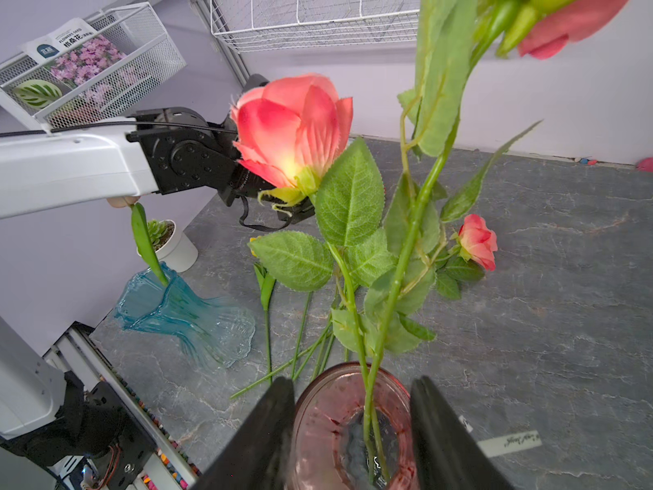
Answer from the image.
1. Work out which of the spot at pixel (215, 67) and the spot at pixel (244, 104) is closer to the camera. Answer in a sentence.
Comparing how far the spot at pixel (215, 67) and the spot at pixel (244, 104) are from the camera, the nearer is the spot at pixel (244, 104).
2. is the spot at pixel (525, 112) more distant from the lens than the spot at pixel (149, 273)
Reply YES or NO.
YES
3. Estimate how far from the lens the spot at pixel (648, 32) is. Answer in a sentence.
In camera coordinates, the spot at pixel (648, 32) has a depth of 32.2cm.
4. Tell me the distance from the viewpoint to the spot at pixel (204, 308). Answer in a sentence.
The estimated depth of the spot at pixel (204, 308) from the camera is 42.5cm.
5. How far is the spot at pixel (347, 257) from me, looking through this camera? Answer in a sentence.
In camera coordinates, the spot at pixel (347, 257) has a depth of 17.0cm.
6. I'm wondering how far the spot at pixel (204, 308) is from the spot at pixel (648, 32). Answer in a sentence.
The spot at pixel (648, 32) and the spot at pixel (204, 308) sit about 70.9cm from each other.
